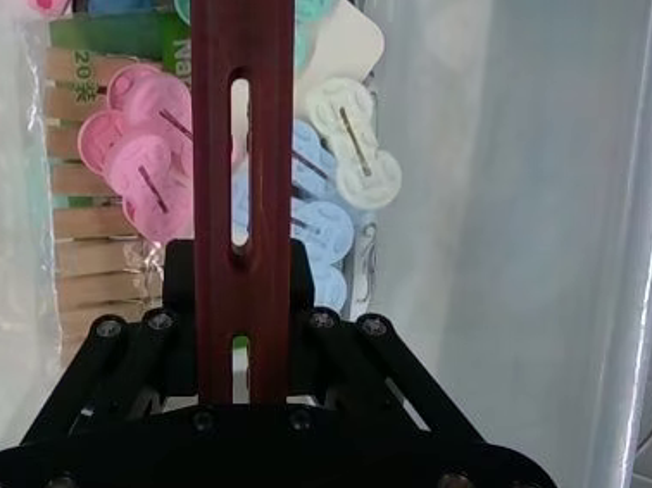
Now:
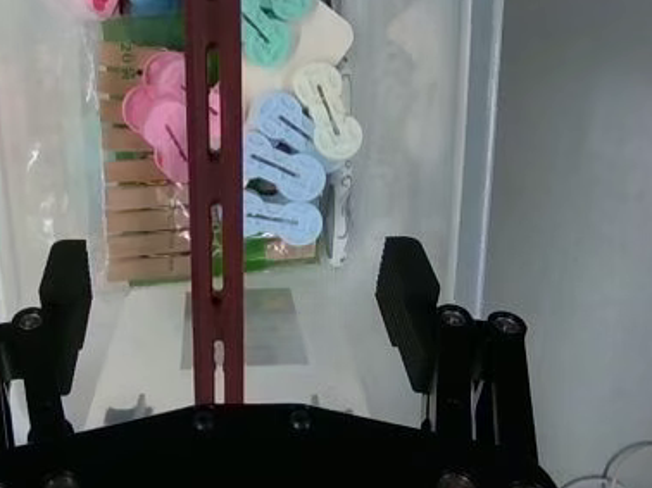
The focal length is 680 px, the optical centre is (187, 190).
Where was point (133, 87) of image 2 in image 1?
[93, 112]
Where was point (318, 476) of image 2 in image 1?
on the gripper
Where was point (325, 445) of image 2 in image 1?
on the gripper
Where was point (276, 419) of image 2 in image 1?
on the gripper
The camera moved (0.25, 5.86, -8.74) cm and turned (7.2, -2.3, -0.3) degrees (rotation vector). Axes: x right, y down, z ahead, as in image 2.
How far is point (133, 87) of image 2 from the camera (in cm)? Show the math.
Same point in image 1: (93, 112)
Lens distortion: small
With the camera's turn undone = (93, 112) rotated by (-7.2, 2.3, 0.3) degrees = (121, 198)
Disparity in y = 198 - 87 = 111 px
Pixels from centre = 198 - 190 = 8 px
Depth = (focal length × move down - pixels from centre × move ahead) / disparity = (680 × 5.86 - 8 × (-8.74)) / 111 = (3984.8 - (-69.92)) / 111 = 4054.72 / 111 = 36.5 cm
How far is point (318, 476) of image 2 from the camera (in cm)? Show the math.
Same point in image 1: it moves with the camera, so can't triangulate
Depth ≈ 11.1 cm
